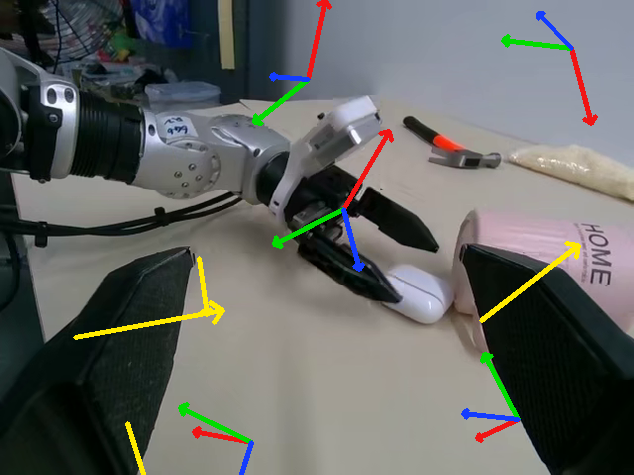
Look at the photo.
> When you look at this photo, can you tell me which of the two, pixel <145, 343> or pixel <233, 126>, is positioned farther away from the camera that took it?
pixel <233, 126>
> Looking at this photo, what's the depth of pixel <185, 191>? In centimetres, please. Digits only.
29.6
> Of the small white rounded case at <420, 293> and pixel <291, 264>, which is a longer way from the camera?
pixel <291, 264>
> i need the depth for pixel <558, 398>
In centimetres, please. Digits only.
6.5
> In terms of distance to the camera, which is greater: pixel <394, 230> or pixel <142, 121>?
pixel <394, 230>
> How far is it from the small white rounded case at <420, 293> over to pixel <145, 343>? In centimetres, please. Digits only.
23.2
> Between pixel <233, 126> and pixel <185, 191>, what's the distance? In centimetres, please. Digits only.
6.2
